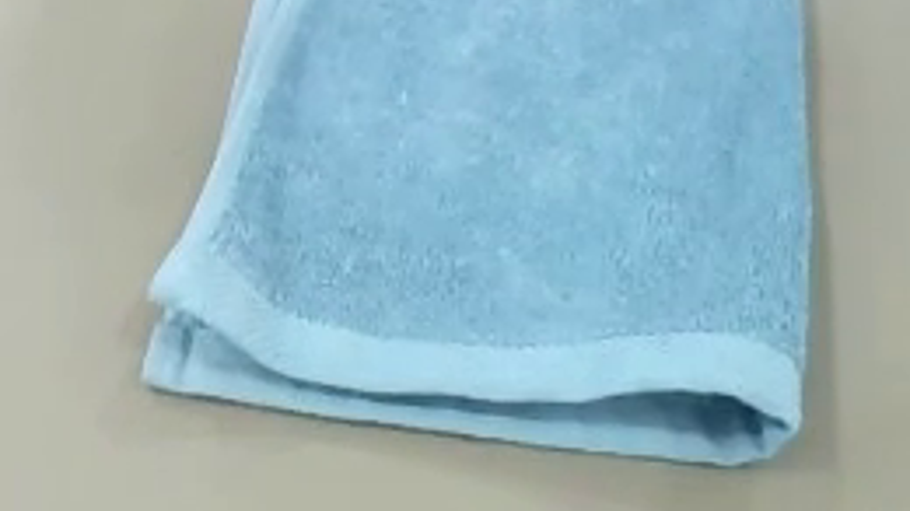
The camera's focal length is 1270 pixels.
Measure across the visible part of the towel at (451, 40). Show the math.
Real size ≈ 17.5 cm
Opposite edges: (248, 18), (801, 79)
Size in the image = √((801 − 248)² + (79 − 18)²) = 556 px
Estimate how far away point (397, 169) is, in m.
0.355
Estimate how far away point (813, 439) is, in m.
0.323
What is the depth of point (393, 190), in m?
0.350
